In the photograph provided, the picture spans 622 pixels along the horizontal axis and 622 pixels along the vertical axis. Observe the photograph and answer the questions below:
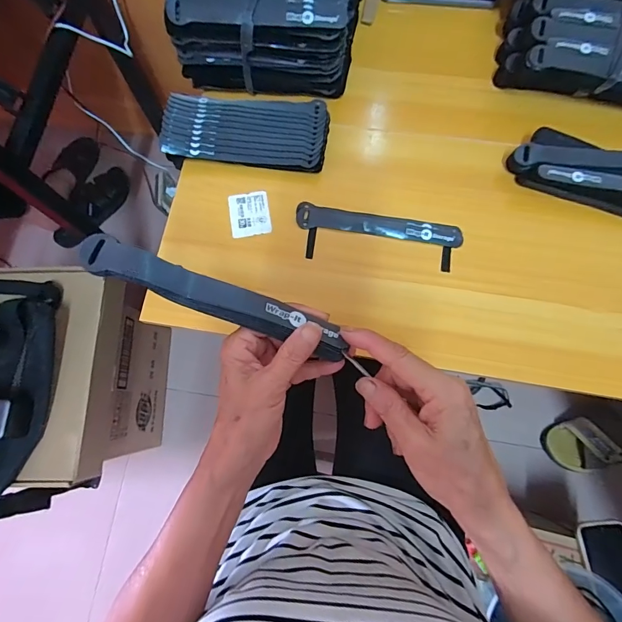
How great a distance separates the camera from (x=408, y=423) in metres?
0.255

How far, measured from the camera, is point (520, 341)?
434 millimetres

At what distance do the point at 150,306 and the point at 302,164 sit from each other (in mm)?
253

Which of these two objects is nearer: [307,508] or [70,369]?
[307,508]

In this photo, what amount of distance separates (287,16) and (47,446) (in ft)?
2.129

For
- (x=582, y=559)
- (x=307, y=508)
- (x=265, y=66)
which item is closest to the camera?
(x=307, y=508)

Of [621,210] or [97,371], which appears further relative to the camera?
[97,371]

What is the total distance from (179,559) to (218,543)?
0.093ft

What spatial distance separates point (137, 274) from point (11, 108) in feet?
1.515

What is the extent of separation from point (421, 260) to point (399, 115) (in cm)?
39.5

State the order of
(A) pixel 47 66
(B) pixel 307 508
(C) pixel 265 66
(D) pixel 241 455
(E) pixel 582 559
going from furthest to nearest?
(E) pixel 582 559, (A) pixel 47 66, (C) pixel 265 66, (B) pixel 307 508, (D) pixel 241 455

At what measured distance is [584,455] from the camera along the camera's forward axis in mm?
850

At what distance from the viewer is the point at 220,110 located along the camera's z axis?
1.553 feet

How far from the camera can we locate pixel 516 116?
63.8 centimetres

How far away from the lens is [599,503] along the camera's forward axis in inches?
32.97

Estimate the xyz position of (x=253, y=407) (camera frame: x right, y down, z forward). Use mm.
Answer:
(-38, 62, 251)

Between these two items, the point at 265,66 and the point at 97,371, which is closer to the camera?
the point at 265,66

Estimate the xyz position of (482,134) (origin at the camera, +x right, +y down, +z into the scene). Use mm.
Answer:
(300, -311, 674)

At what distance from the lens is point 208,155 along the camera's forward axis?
0.475 meters

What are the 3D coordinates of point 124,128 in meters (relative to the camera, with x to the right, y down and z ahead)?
(-0.489, -0.480, 0.965)

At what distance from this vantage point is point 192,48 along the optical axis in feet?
1.491

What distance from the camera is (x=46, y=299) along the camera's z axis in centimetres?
59.1

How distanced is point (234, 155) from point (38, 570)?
1.400 meters
